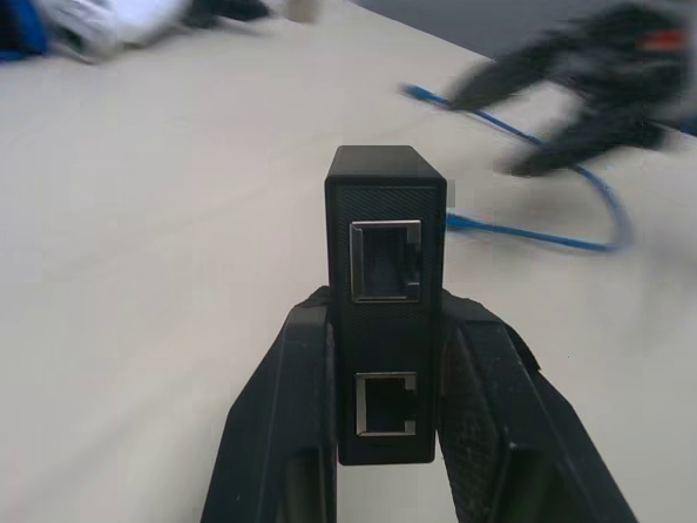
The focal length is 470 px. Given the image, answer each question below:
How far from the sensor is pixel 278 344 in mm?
75

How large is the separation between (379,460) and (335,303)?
0.106 ft

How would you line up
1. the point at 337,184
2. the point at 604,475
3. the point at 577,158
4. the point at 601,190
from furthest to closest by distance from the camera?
the point at 601,190
the point at 577,158
the point at 337,184
the point at 604,475

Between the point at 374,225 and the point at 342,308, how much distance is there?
0.016 metres

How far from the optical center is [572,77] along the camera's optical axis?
238 mm

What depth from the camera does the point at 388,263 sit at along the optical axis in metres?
0.079

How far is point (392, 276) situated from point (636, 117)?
21.2 centimetres

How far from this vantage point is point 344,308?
0.081 metres

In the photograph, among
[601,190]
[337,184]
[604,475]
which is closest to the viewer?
[604,475]

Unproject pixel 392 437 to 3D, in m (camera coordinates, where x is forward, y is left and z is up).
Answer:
(0.084, -0.008, -0.032)

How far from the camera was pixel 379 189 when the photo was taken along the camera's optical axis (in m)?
0.077

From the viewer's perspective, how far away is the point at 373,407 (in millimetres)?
83

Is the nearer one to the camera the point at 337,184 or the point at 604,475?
the point at 604,475

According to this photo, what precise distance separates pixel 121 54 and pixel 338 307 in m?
0.485

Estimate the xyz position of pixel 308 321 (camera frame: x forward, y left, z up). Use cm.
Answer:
(8.0, 0.7, -1.1)

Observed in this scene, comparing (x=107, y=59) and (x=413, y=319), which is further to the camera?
(x=107, y=59)

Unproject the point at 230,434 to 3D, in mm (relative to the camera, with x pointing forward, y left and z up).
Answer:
(61, 16, -23)

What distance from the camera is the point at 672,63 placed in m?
0.215

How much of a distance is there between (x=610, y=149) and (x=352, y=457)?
0.738 ft

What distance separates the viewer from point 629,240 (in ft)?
1.097

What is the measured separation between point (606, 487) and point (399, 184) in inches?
2.01

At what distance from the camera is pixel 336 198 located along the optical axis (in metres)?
0.079

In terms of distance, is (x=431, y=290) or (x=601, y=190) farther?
(x=601, y=190)
